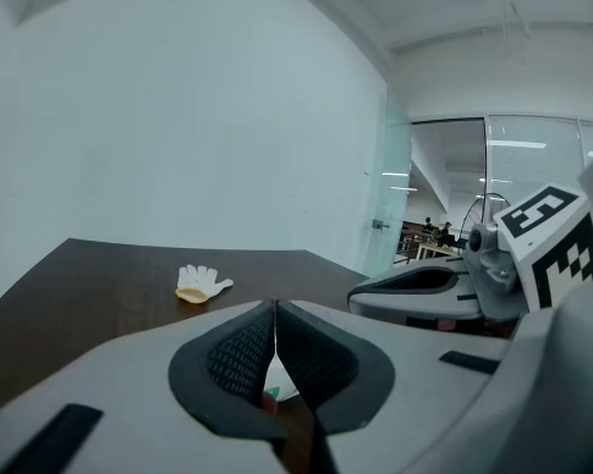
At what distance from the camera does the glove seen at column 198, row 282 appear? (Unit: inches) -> Depth: 19 inches.
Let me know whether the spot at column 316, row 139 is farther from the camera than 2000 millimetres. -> no
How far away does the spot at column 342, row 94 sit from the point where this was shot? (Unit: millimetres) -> Close to 1189 millimetres.
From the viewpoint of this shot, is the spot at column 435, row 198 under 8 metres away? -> yes
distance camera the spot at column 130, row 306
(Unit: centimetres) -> Approximately 30 centimetres.
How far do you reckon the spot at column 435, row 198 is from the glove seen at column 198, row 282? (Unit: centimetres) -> roughly 634 centimetres
